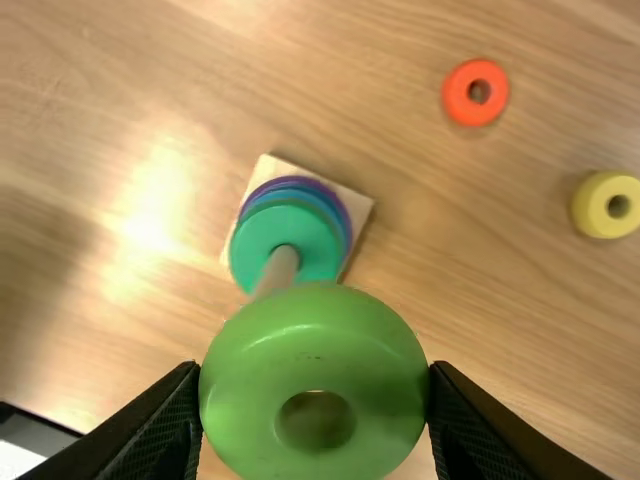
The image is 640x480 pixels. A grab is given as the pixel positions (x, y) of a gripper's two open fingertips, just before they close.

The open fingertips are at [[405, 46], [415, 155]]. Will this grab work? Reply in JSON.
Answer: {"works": false, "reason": "misses"}

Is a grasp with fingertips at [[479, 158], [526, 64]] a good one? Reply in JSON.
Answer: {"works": false, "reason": "slips"}

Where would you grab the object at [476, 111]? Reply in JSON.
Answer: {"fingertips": [[451, 50], [484, 139]]}

